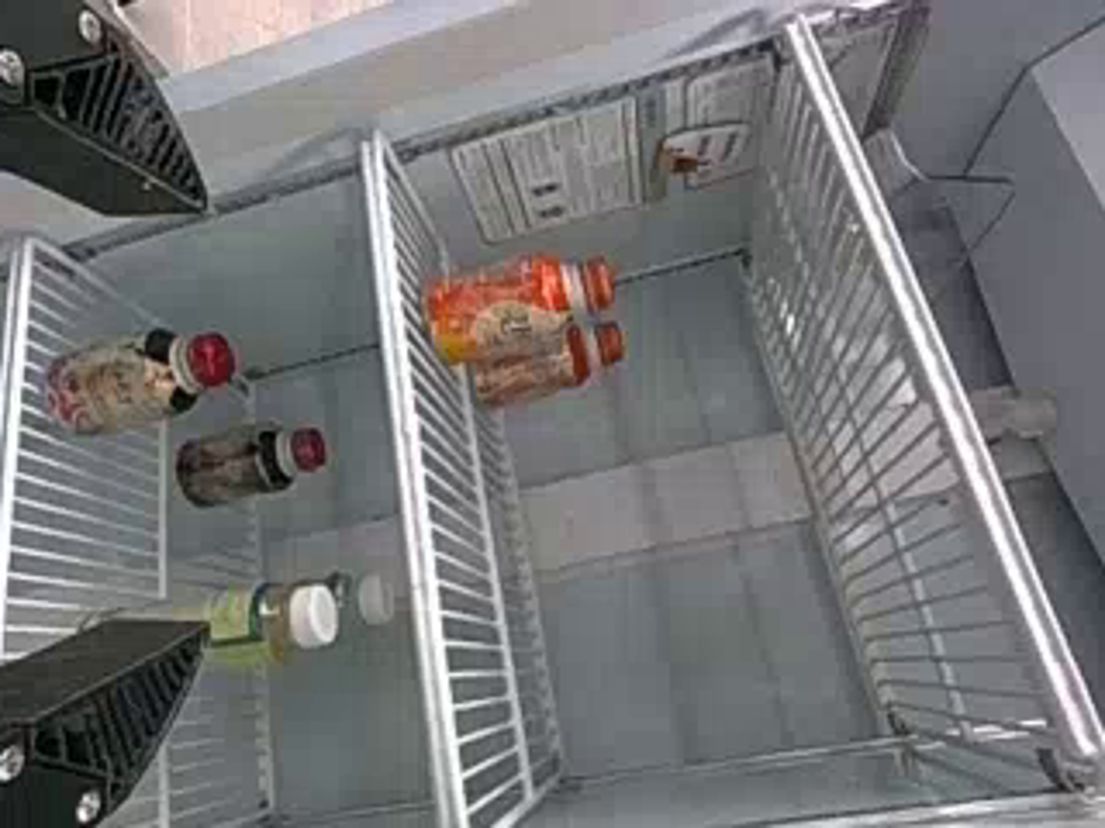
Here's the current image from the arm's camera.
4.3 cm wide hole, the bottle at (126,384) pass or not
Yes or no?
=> No.
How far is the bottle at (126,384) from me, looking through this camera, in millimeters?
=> 527 mm.
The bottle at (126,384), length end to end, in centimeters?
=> 13.9 cm.
